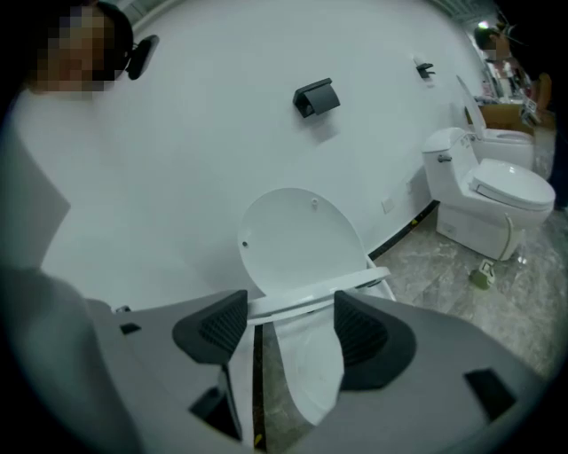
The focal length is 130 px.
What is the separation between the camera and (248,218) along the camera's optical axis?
0.386 metres

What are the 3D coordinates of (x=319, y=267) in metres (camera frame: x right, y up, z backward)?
(0.101, -0.133, -0.409)

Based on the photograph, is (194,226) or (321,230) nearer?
(321,230)

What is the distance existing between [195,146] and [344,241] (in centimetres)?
72.8

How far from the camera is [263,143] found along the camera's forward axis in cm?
53.8

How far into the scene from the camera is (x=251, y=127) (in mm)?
504

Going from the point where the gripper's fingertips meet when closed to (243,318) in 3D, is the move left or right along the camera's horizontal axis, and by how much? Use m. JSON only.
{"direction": "left", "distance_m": 0.024}

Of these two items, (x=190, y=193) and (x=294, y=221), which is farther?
(x=190, y=193)

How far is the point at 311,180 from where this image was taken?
24.64 inches

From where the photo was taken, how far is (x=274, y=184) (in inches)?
24.18

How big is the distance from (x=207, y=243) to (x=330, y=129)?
873 mm

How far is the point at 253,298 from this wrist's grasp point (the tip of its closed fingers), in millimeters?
937

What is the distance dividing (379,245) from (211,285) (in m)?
1.193

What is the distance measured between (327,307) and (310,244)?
0.221 metres

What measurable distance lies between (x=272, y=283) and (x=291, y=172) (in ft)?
1.583

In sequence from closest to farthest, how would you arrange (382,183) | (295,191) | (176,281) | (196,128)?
(295,191) → (196,128) → (176,281) → (382,183)

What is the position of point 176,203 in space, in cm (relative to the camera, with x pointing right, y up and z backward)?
(-58.4, 11.5, -57.5)

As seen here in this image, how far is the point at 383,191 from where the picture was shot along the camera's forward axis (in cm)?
69.1

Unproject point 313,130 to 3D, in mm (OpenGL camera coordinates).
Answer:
(118, 439, -539)

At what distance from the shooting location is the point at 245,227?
1.291ft

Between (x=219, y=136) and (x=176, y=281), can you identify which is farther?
(x=176, y=281)

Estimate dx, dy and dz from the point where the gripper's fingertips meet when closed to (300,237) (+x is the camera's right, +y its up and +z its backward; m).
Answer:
(0.043, 0.018, -0.283)

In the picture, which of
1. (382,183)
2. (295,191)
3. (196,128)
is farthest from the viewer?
(382,183)

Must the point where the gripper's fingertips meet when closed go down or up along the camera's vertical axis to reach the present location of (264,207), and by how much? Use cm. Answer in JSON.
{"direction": "up", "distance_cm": 10.5}

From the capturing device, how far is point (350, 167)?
620 millimetres

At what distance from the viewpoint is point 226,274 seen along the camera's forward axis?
771 mm

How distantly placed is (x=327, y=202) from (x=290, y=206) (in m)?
0.098
